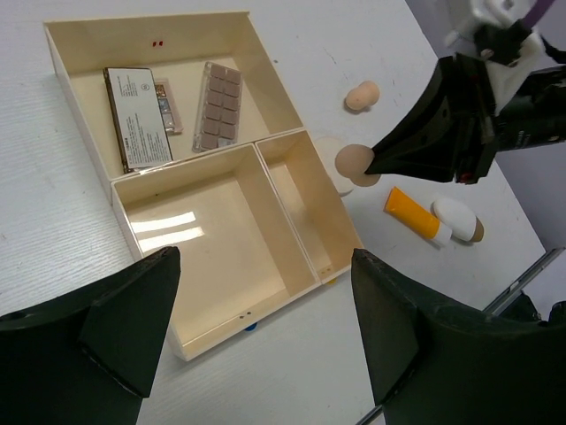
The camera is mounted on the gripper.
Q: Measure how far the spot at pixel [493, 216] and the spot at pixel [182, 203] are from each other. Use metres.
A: About 0.553 m, straight-line.
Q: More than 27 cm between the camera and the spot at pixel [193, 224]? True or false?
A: True.
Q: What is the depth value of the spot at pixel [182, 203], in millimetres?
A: Estimated at 393 mm.
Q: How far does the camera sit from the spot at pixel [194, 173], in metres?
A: The depth is 0.376 m.
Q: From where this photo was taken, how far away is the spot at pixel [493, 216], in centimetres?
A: 62.7 cm or so.
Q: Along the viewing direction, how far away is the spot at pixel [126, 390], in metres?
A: Its depth is about 0.098 m.
